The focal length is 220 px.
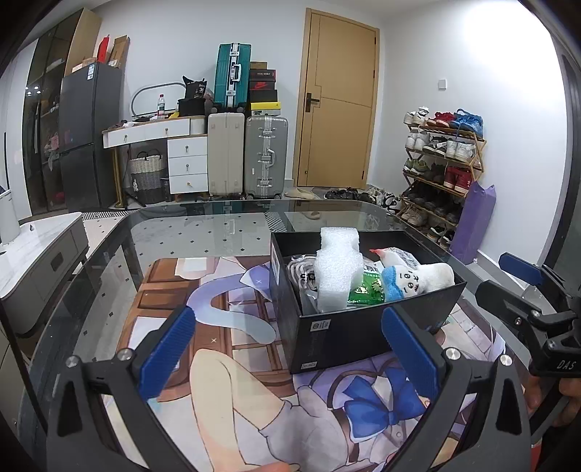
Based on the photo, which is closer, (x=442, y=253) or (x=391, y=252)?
(x=391, y=252)

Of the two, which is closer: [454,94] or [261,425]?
[261,425]

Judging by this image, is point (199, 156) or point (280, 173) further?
point (280, 173)

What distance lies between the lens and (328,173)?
2451 millimetres

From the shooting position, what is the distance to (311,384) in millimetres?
155

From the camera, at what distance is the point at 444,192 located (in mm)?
1442

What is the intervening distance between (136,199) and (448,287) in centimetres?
230.7

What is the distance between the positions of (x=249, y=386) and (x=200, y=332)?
7.4 centimetres

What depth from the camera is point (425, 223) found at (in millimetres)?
1667

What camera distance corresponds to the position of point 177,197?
1.764 metres

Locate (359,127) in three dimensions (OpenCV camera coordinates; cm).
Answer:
(80.3, -131.6, 224.3)

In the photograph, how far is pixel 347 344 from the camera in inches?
6.11

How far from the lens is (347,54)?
176.5 centimetres

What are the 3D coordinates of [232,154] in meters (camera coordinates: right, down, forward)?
(-0.465, -0.708, 1.671)

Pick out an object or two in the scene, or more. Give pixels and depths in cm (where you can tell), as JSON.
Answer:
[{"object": "white plush toy", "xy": [417, 281], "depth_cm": 16.3}, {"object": "black box", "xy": [363, 330], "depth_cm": 15.0}, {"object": "white foam block", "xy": [336, 270], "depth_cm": 16.1}, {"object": "grey cabinet", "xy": [40, 261]}, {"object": "green packet", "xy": [365, 292], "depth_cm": 17.9}]

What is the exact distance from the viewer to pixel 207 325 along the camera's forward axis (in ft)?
0.658

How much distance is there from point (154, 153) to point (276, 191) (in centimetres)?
116.7

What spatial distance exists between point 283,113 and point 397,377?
7.691 feet
